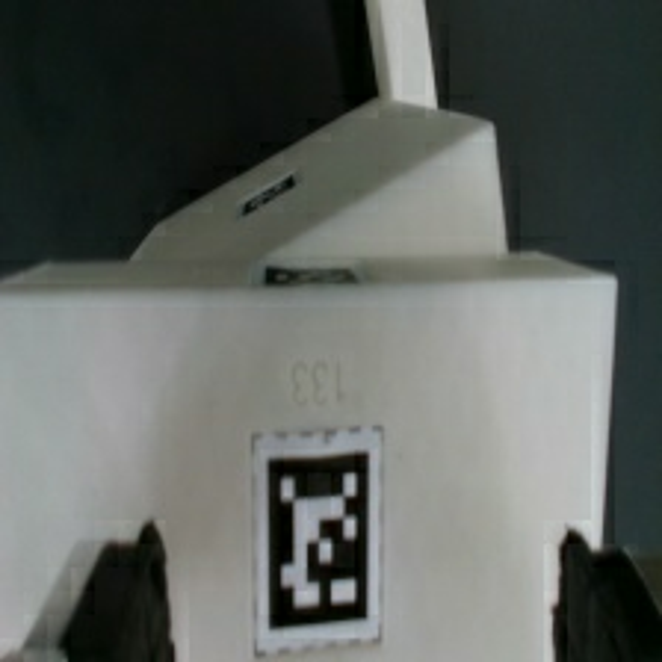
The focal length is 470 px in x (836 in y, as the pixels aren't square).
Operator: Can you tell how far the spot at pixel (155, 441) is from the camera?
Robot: 8.8 centimeters
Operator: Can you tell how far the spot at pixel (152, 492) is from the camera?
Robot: 9.0 centimeters
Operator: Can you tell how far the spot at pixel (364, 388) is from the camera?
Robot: 9.2 centimeters
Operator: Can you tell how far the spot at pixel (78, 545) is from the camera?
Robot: 8.9 centimeters
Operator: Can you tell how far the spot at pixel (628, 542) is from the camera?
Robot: 31.3 centimeters
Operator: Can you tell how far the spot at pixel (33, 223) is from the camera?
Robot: 23.2 centimeters
